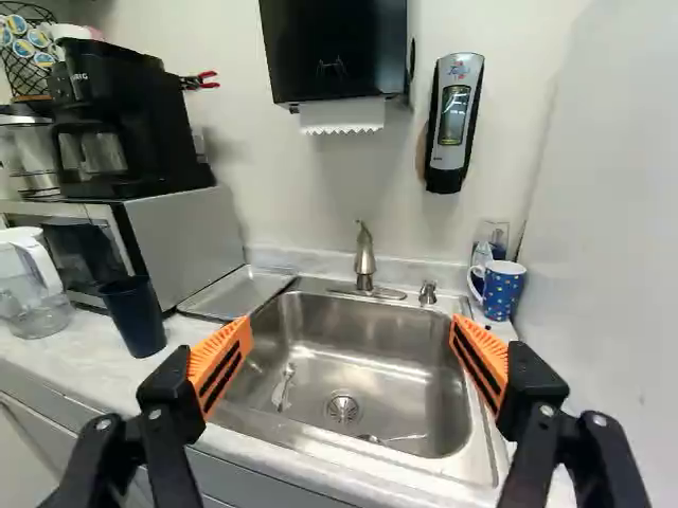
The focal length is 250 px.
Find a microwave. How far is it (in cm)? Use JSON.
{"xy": [177, 238], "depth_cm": 67.6}
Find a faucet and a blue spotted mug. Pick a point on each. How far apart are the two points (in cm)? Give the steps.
Faucet: at (366, 264), depth ~ 73.8 cm
Blue spotted mug: at (502, 275), depth ~ 59.2 cm
Gap across the image ~ 31.5 cm
Depth gap = 73.8 - 59.2 = 14.6 cm
Straight-line distance = sqrt(gap across the image**2 + depth gap**2) = sqrt(31.5**2 + 14.6**2) = 34.7 cm
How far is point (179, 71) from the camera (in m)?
0.79
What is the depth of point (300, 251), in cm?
90.2
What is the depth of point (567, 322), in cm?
40.5
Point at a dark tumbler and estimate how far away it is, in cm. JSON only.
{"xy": [130, 298], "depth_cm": 49.3}
